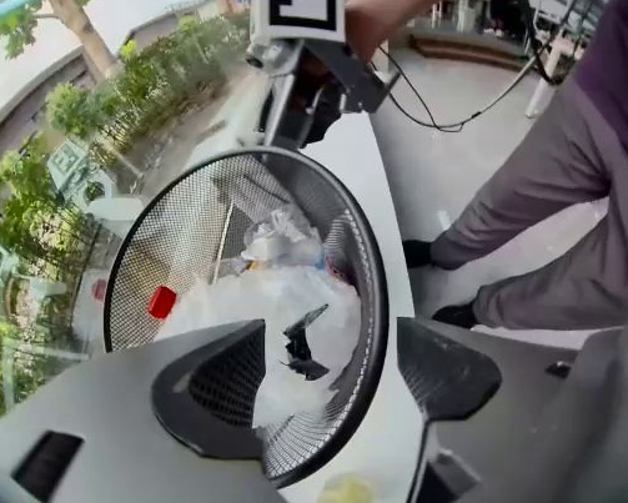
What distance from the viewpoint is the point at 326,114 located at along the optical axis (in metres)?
0.154

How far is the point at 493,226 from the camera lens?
0.339 metres

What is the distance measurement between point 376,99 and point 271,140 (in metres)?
0.114

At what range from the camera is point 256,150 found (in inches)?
6.11

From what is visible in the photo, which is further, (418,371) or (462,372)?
(418,371)

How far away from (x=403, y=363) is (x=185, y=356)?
0.303 feet

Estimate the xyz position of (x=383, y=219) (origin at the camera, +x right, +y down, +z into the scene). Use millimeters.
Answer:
(142, -65, 364)

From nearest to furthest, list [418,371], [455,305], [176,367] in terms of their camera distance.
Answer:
1. [176,367]
2. [418,371]
3. [455,305]

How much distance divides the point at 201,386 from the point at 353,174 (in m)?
0.457

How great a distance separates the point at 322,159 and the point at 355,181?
4.87 inches

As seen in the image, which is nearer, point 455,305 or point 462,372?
point 462,372

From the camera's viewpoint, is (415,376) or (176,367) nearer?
(176,367)

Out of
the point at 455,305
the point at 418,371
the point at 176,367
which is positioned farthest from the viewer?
the point at 455,305

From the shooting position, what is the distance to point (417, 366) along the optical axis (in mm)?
70

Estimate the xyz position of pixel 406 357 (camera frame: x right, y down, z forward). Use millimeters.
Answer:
(43, 52, 80)

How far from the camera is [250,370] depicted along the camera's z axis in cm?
7.5

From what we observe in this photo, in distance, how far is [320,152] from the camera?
18.78 inches

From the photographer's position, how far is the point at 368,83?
0.428ft

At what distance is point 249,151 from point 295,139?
0.046 meters

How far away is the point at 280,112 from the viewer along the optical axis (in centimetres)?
12.4

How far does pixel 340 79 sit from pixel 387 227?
28.7 cm

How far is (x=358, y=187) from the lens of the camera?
0.406m

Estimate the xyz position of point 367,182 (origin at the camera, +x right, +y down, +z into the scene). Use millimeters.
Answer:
(123, -158, 404)
